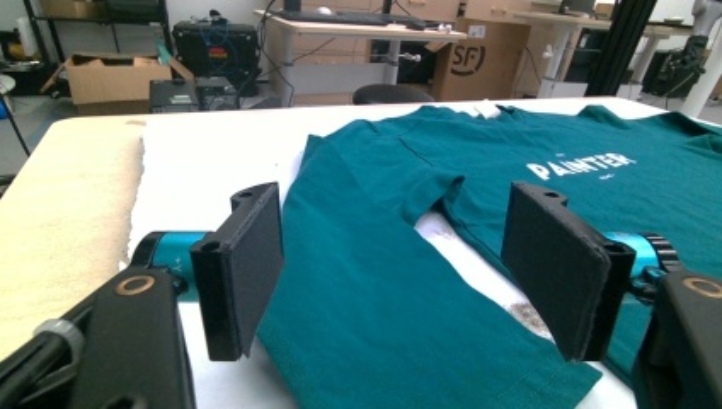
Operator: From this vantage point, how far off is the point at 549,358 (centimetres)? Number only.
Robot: 15.6
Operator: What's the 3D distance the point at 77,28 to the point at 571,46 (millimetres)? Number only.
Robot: 2963
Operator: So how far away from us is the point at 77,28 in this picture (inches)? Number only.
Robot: 85.4
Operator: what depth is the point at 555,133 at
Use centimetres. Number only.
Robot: 42.3
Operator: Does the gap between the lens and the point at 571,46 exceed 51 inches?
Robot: yes
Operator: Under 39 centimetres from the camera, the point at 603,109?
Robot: no
